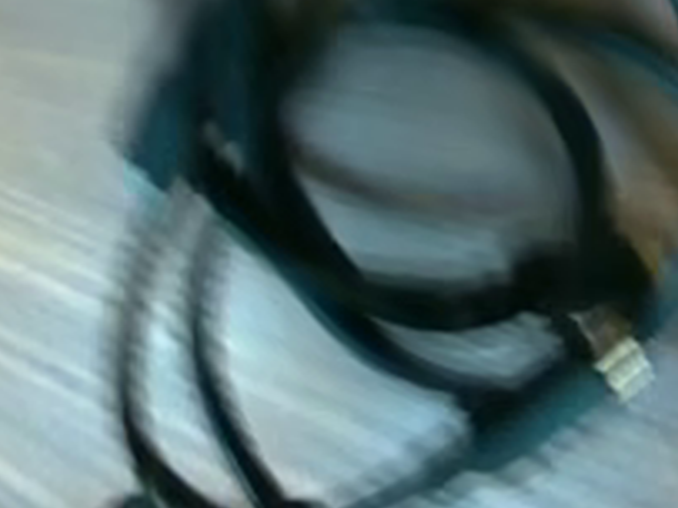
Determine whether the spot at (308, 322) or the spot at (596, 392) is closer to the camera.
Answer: the spot at (596, 392)
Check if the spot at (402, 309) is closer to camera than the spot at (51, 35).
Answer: Yes.
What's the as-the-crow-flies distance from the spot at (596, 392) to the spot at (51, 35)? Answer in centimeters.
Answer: roughly 14.8 cm
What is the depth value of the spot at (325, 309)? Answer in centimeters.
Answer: The spot at (325, 309) sits about 21.2 cm away.
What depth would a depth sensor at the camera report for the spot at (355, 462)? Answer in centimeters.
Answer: Approximately 24.0 cm.
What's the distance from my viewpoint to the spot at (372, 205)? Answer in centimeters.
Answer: Somewhere near 21.5 cm.
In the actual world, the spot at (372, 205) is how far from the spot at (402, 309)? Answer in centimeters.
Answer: It comes to 2.4 cm.
